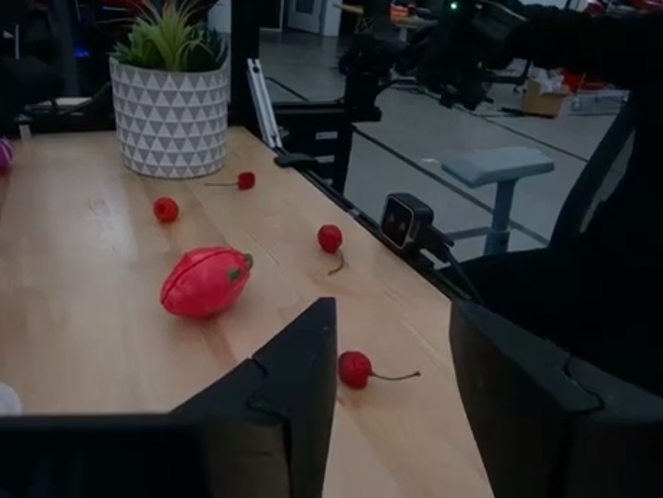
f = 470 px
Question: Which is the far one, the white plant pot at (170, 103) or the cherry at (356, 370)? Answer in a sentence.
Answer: Ranking the white plant pot at (170, 103) and the cherry at (356, 370) by depth, the farther comes out as the white plant pot.

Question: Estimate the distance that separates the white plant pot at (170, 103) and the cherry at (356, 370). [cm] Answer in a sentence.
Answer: The segment joining the white plant pot at (170, 103) and the cherry at (356, 370) has a length of 38.0 centimetres.

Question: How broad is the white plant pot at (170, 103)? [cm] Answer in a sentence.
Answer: From the image, the width of the white plant pot at (170, 103) is estimated at 12.6 centimetres.

